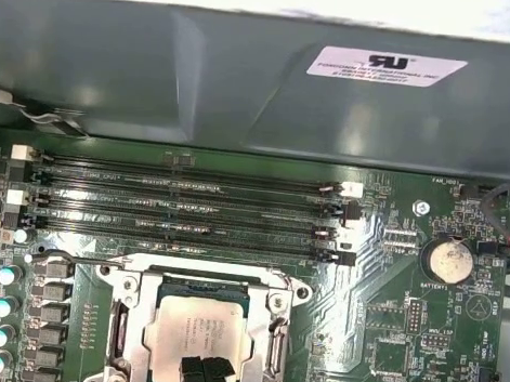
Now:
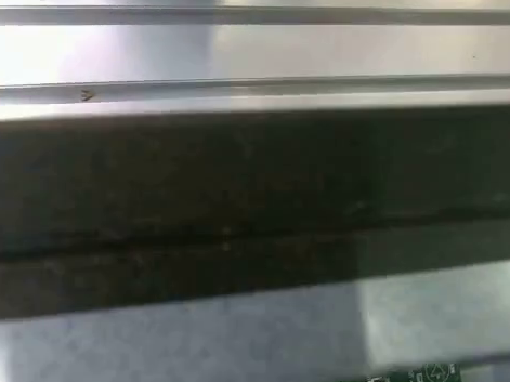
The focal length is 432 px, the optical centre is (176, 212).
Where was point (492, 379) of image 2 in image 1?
out of view
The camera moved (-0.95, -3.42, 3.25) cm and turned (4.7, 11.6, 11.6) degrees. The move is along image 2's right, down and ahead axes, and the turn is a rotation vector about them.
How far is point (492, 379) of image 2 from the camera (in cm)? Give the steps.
In image 1: out of view, so can't triangulate
Depth by eye ~ 21.3 cm
